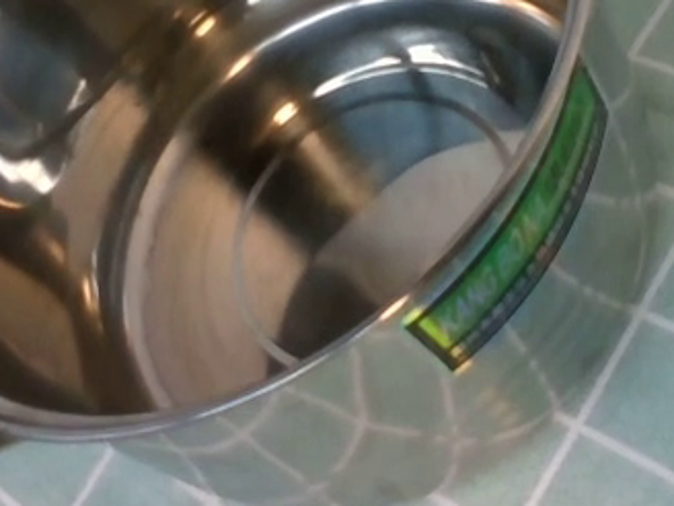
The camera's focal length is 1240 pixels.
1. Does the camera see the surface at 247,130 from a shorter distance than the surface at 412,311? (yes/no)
No.
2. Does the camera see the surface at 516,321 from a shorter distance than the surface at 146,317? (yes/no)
Yes.
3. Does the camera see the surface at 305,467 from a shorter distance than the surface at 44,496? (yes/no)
Yes.
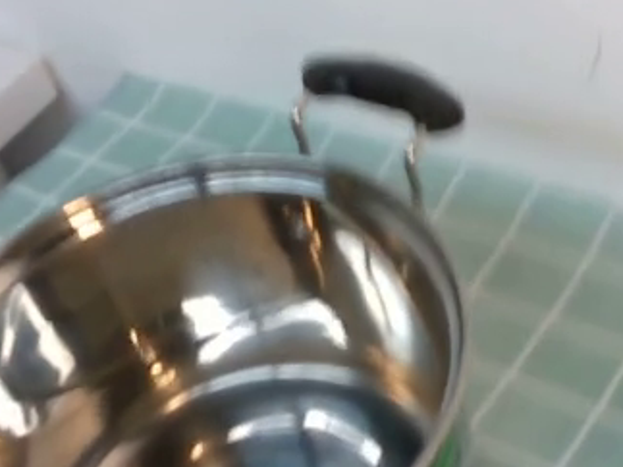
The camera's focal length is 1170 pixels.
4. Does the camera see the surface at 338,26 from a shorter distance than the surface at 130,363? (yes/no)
No.
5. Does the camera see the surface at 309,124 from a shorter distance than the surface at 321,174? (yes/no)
No.
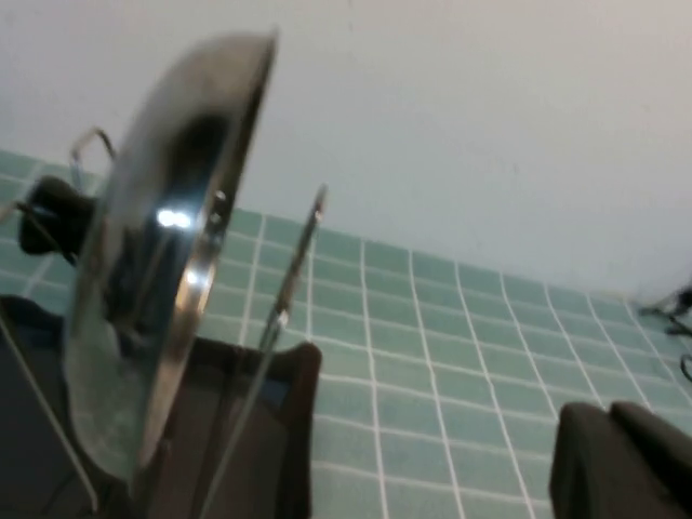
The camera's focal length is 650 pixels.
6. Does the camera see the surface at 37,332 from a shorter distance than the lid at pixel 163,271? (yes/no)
No.
